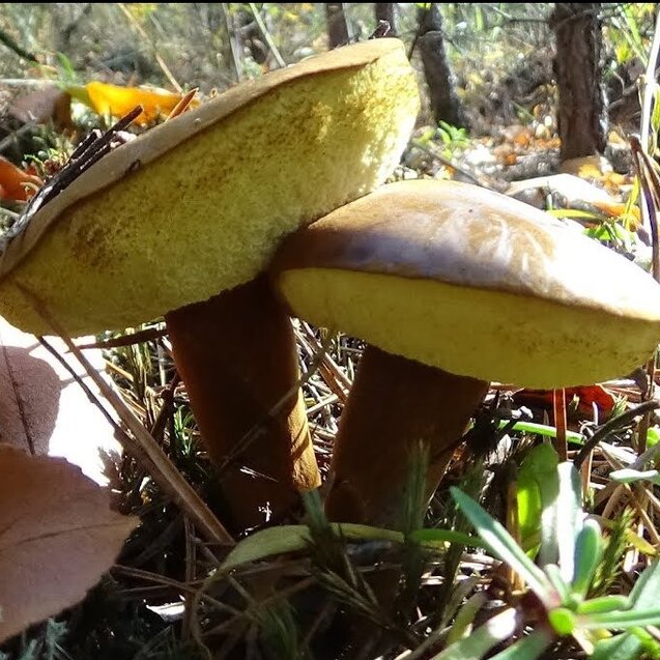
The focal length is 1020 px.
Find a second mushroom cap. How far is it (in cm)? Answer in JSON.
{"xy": [472, 285], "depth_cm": 14.5}
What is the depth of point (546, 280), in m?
0.15
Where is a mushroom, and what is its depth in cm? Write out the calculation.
Pixel: (216, 248)
Endpoints: (174, 360), (323, 54)
Size in the image = √((323 − 174)² + (360 − 54)²) = 340 px
Real size ≈ 5.8 cm
Distance = focal length × real size / size in the image = 1020 × 5.8 / 340 = 17.4 cm
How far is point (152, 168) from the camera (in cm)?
15.5
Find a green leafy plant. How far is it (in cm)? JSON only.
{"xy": [556, 594], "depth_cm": 14.7}
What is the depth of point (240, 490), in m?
0.20
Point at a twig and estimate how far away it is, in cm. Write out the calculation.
Pixel: (141, 441)
Endpoints: (24, 290), (221, 542)
Size in the image = √((221 − 24)² + (542 − 290)²) = 320 px
Real size ≈ 6.1 cm
Distance = focal length × real size / size in the image = 1020 × 6.1 / 320 = 19.4 cm
